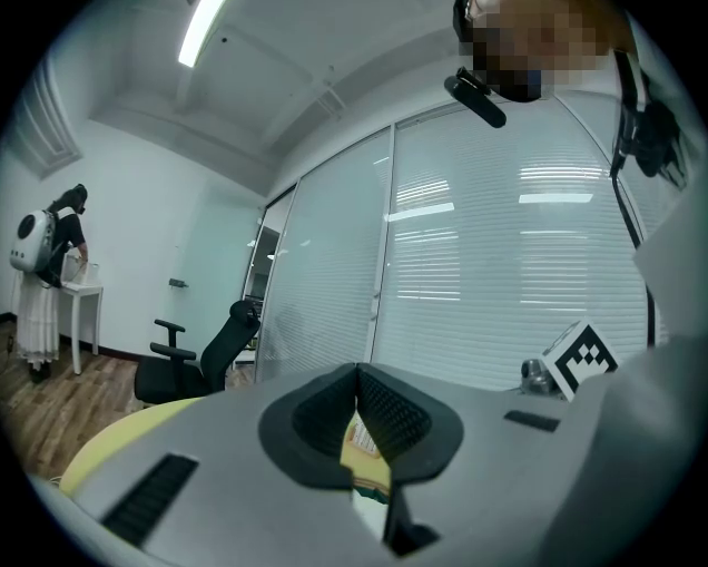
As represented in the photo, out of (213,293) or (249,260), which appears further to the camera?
(249,260)

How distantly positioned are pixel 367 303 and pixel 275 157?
3.000 metres

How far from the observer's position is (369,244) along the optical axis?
794 mm

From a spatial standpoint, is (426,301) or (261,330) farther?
(261,330)

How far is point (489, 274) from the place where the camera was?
1.510 feet

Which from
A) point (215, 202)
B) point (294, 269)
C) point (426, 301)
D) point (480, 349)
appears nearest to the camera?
point (480, 349)

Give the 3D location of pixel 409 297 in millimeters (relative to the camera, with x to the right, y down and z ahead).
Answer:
(209, 55, 614)

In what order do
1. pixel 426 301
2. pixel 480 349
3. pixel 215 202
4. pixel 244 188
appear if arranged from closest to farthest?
pixel 480 349, pixel 426 301, pixel 215 202, pixel 244 188

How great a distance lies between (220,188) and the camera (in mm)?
1628

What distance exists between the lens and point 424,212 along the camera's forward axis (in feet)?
2.137

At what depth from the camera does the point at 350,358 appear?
0.700 meters

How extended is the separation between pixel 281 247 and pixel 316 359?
101.8 centimetres

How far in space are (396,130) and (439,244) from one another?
938mm

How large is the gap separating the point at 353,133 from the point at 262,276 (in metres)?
2.085

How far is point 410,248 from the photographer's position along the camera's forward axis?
2.153 feet

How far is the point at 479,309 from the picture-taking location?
1.507 feet

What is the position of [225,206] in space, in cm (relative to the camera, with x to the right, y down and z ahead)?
(-163.4, -98.3, 169.8)

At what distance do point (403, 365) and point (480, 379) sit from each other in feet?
0.862

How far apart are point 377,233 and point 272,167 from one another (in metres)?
2.595

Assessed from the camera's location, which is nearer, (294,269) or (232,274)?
(294,269)

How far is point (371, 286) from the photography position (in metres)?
0.726

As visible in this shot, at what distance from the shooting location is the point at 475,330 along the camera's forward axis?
1.480 ft

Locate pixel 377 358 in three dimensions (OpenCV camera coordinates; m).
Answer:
(0.095, 0.295, 0.624)
